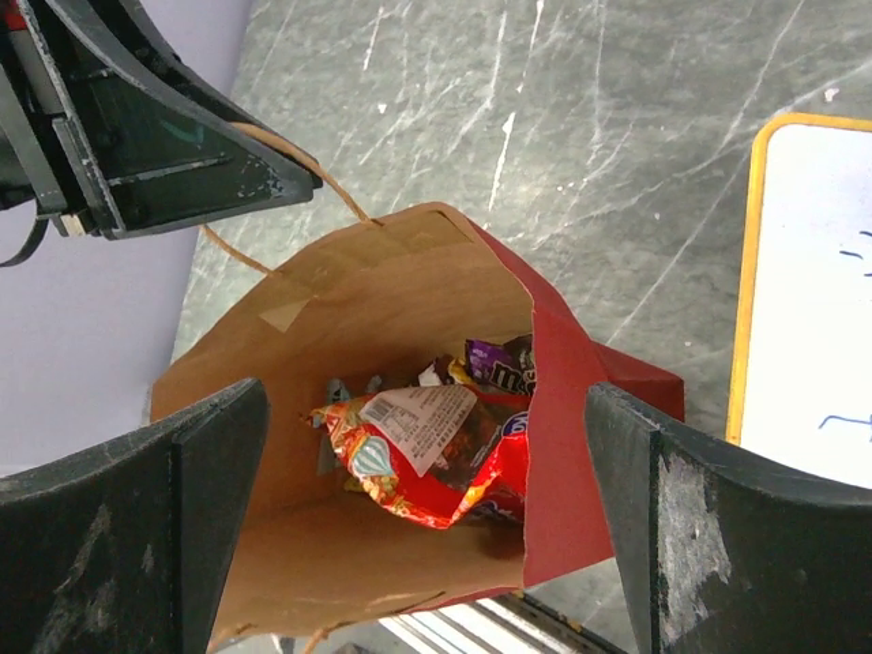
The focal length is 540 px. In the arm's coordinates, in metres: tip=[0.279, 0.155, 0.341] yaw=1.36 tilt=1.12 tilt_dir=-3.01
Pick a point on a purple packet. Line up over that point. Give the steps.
Purple packet: pixel (504, 367)
Going straight down, the gripper lands at: (555, 386)
Gap right in the picture ≈ -0.126 m
Gap up in the picture ≈ 0.018 m
Picture right, in the arm's axes = (cos(yaw), sin(yaw)) = (cos(1.36), sin(1.36)) = (0.209, 0.978)
Picture up, in the arm's axes = (-sin(yaw), cos(yaw)) = (-0.978, 0.209)
Move = gap right · picture right + gap up · picture up = -0.126 · (0.209, 0.978) + 0.018 · (-0.978, 0.209) = (-0.044, -0.119) m
New position = tip + move = (0.279, 0.155) + (-0.044, -0.119) = (0.235, 0.036) m
Distance to move = √((-0.044)² + (-0.119)²) = 0.127 m
Lined up already (within 0.02 m)? 0.127 ≥ 0.02, so no
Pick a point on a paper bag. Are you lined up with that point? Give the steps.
Paper bag: pixel (388, 293)
Going straight down, the gripper lands at: (555, 386)
Gap right in the picture ≈ -0.155 m
Gap up in the picture ≈ 0.066 m
Picture right, in the arm's axes = (cos(yaw), sin(yaw)) = (cos(1.36), sin(1.36)) = (0.209, 0.978)
Picture up, in the arm's axes = (-sin(yaw), cos(yaw)) = (-0.978, 0.209)
Move = gap right · picture right + gap up · picture up = -0.155 · (0.209, 0.978) + 0.066 · (-0.978, 0.209) = (-0.097, -0.138) m
New position = tip + move = (0.279, 0.155) + (-0.097, -0.138) = (0.182, 0.017) m
Distance to move = √((-0.097)² + (-0.138)²) = 0.169 m
Lined up (within 0.02 m)? 0.169 ≥ 0.02, so no
